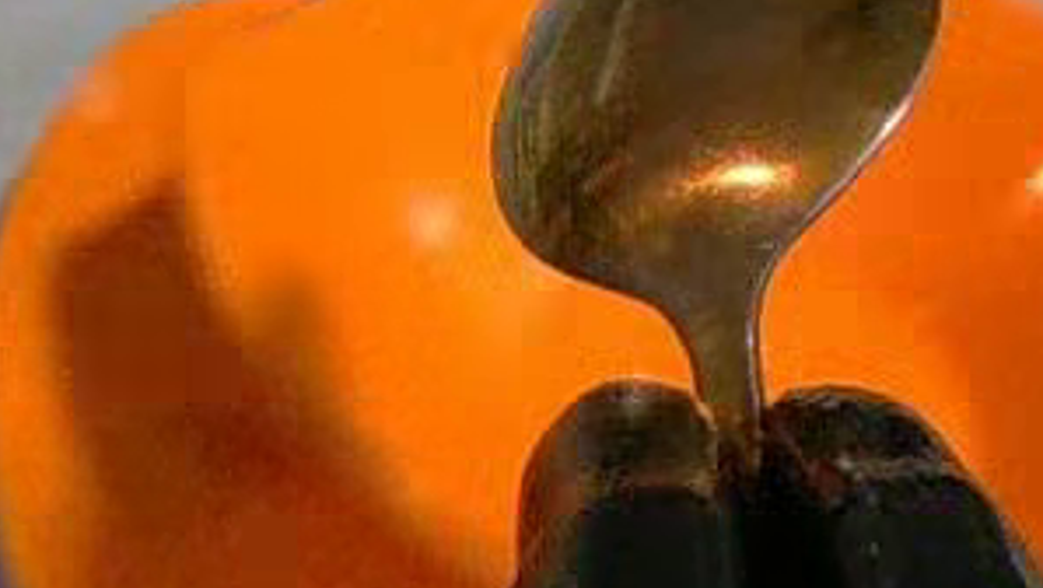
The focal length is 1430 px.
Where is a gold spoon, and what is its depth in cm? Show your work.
Position in the image: (729, 40)
Endpoints: (530, 28), (857, 172)
Span in pixels = sqrt((857 - 530)**2 + (172 - 28)**2) = 357 px
Real span ~ 3.1 cm
Distance from the camera = focal length * real span / span in pixels = 1430 * 3.1 / 357 = 12.4 cm
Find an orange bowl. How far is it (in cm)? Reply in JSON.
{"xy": [271, 362], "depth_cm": 19.0}
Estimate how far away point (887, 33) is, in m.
0.119
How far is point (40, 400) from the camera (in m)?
0.226
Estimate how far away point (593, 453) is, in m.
0.087
